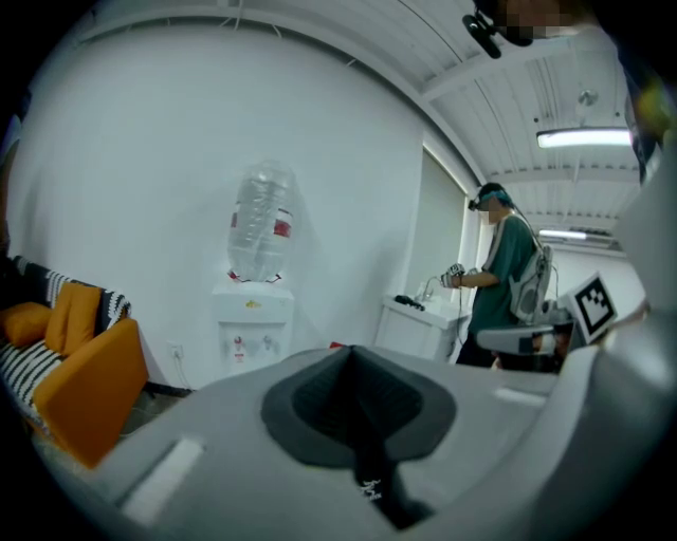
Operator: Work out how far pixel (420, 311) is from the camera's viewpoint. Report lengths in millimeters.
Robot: It's about 886 millimeters away.
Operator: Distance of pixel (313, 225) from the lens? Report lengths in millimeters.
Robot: Depth: 836 millimeters.
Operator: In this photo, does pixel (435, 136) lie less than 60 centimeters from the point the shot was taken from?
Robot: no
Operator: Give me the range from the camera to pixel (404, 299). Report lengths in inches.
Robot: Depth: 42.0 inches.
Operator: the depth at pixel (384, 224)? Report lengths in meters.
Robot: Pixel (384, 224) sits about 1.078 meters away.
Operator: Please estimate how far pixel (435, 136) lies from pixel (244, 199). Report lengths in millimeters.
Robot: I get 2048 millimeters.
